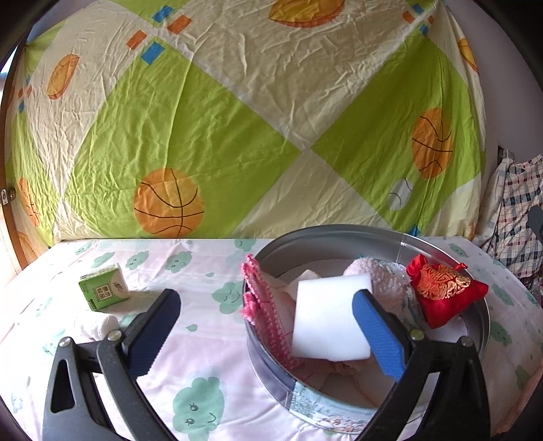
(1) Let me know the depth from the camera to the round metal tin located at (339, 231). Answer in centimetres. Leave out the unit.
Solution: 29.4
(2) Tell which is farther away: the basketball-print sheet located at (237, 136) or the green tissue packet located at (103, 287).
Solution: basketball-print sheet
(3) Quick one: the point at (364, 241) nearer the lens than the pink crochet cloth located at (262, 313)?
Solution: no
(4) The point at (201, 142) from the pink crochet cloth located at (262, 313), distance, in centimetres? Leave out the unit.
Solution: 27.6
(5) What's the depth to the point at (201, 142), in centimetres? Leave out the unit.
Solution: 30.1
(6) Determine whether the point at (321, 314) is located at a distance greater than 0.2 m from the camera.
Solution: no
